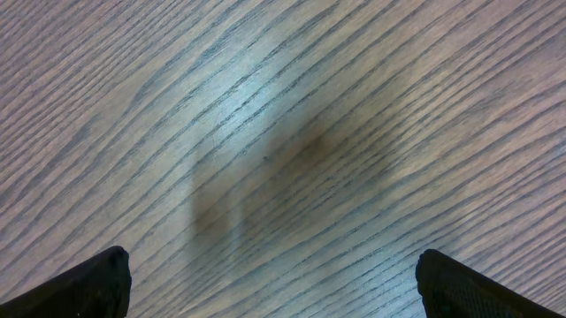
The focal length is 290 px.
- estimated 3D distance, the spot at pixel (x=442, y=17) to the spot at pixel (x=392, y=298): 15.7cm.
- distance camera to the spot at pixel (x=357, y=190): 15.9cm.
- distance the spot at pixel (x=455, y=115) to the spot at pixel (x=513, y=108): 3.1cm.
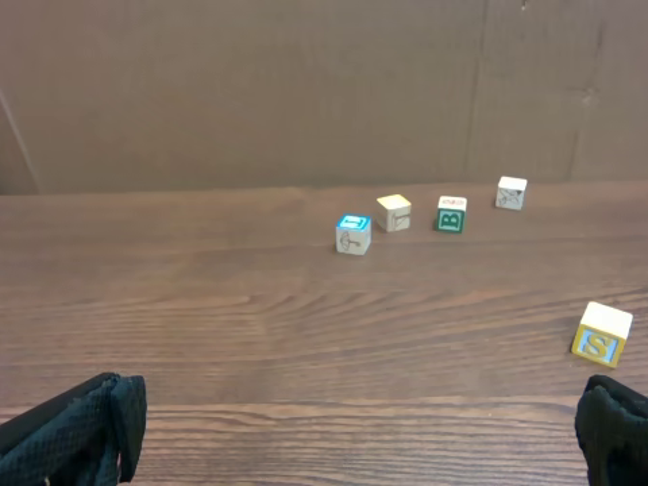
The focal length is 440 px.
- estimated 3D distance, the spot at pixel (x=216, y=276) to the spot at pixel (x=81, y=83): 38.9cm.
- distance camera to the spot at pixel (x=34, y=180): 71.9cm.
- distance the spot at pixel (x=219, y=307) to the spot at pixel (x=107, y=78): 41.1cm.
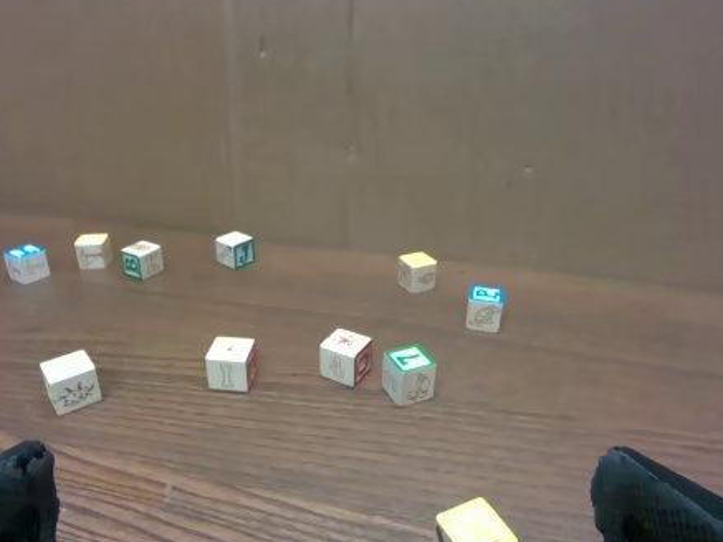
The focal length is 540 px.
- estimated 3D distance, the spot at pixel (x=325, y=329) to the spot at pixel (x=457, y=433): 16.2cm.
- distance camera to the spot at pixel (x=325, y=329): 48.3cm.
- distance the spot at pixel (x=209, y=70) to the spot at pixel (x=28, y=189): 36.8cm.
